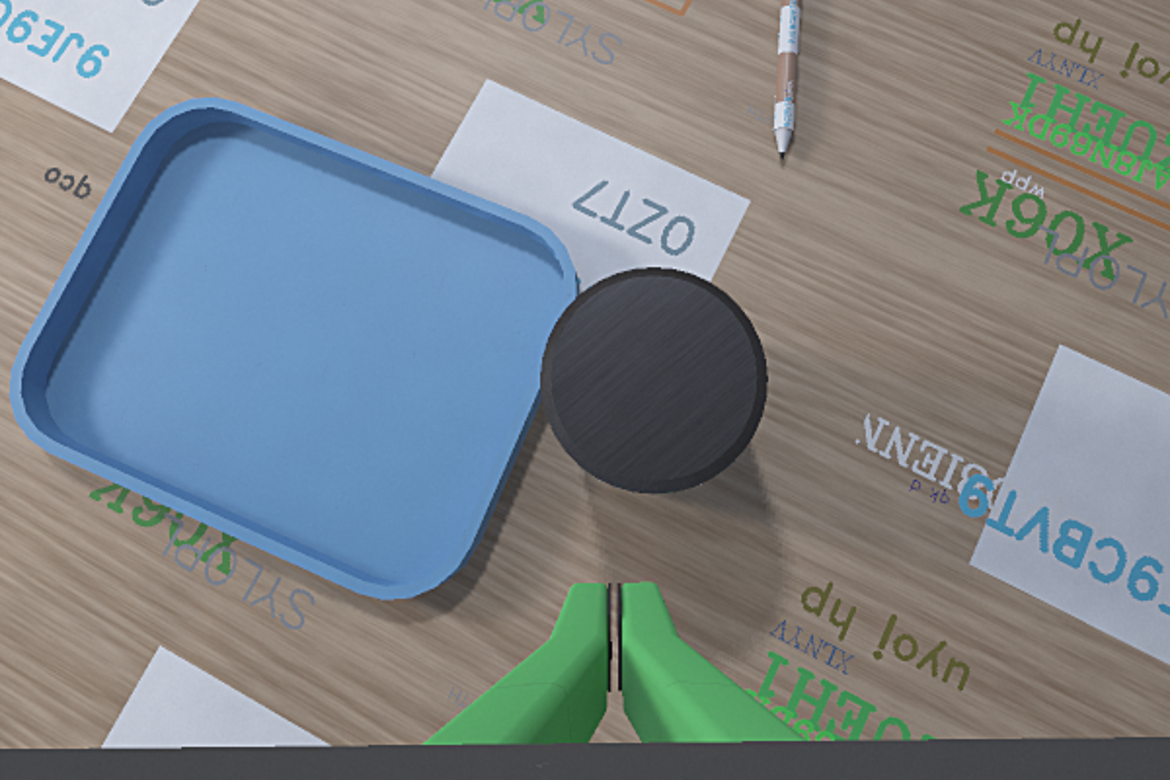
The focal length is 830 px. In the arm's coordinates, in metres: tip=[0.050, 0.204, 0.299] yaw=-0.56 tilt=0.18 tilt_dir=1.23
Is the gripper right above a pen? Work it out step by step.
Pen: at (788, 53)
Going straight down, the gripper lands at: (635, 537)
Gap right in the image ≈ 0.076 m
Gap up in the image ≈ 0.223 m
Image right, in the arm's axes = (cos(yaw), sin(yaw)) = (cos(-0.56), sin(-0.56)) = (0.847, -0.531)
Image up, in the arm's axes = (-sin(yaw), cos(yaw)) = (0.531, 0.847)
Move = gap right × image right + gap up × image up = 0.076 × (0.847, -0.531) + 0.223 × (0.531, 0.847) = (0.183, 0.149) m
New position = tip + move = (0.050, 0.204) + (0.183, 0.149) = (0.233, 0.353) m
Distance to move = √(0.183² + 0.149²) = 0.236 m
Lined up (within 0.02 m)? 0.236 ≥ 0.02, so no
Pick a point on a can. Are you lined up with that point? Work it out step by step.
Can: at (654, 381)
Going straight down, the gripper lands at: (635, 537)
Gap right in the image ≈ 0.009 m
Gap up in the image ≈ 0.055 m
Image right, in the arm's axes = (cos(yaw), sin(yaw)) = (cos(-0.56), sin(-0.56)) = (0.847, -0.531)
Image up, in the arm's axes = (-sin(yaw), cos(yaw)) = (0.531, 0.847)
Move = gap right × image right + gap up × image up = 0.009 × (0.847, -0.531) + 0.055 × (0.531, 0.847) = (0.037, 0.042) m
New position = tip + move = (0.050, 0.204) + (0.037, 0.042) = (0.087, 0.246) m
Distance to move = √(0.037² + 0.042²) = 0.056 m
Lined up (within 0.02 m)? 0.056 ≥ 0.02, so no
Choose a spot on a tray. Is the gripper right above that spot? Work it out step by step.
Tray: at (297, 346)
Going straight down, the gripper lands at: (635, 537)
Gap right in the image ≈ -0.153 m
Gap up in the image ≈ 0.086 m
Image right, in the arm's axes = (cos(yaw), sin(yaw)) = (cos(-0.56), sin(-0.56)) = (0.847, -0.531)
Image up, in the arm's axes = (-sin(yaw), cos(yaw)) = (0.531, 0.847)
Move = gap right × image right + gap up × image up = -0.153 × (0.847, -0.531) + 0.086 × (0.531, 0.847) = (-0.084, 0.154) m
New position = tip + move = (0.050, 0.204) + (-0.084, 0.154) = (-0.034, 0.358) m
Distance to move = √((-0.084)² + 0.154²) = 0.175 m
Lined up (within 0.02 m)? 0.175 ≥ 0.02, so no
